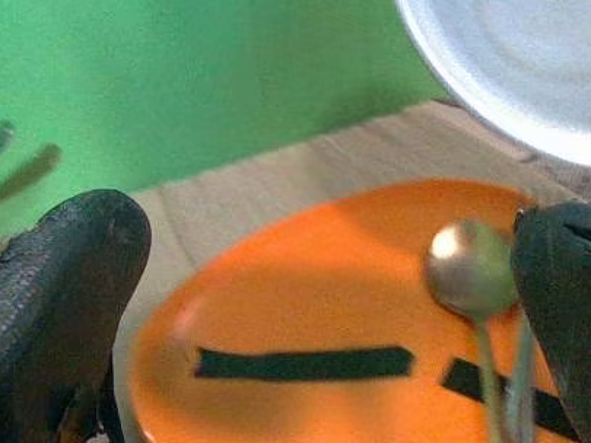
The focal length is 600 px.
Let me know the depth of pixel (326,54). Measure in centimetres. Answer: Its depth is about 39.1 cm.
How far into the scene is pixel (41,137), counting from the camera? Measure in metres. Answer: Depth: 0.338 m.
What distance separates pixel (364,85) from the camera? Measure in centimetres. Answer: Around 41.8 cm.
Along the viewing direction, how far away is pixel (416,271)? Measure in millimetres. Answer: The camera is 305 mm from pixel (416,271).
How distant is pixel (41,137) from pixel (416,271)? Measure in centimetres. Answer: That's roughly 22.4 cm.
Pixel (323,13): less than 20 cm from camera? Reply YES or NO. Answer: NO.
